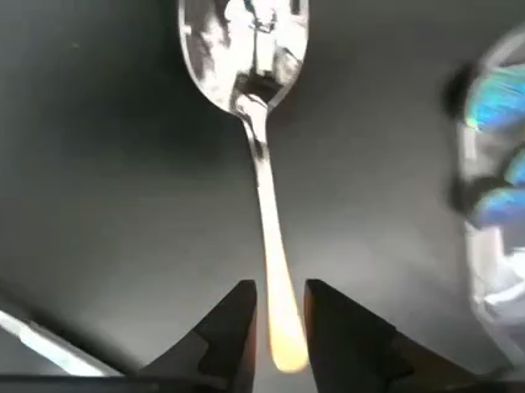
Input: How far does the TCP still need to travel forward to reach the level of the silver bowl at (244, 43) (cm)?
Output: 2.7cm
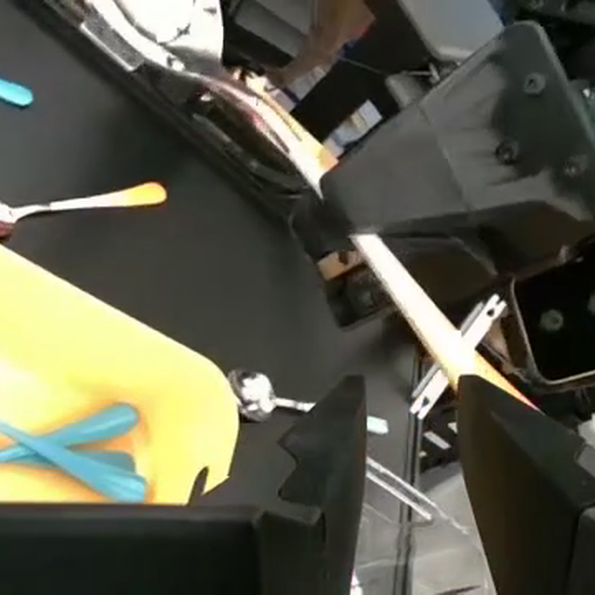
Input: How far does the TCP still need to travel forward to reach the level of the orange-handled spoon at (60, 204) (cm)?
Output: 26.9cm
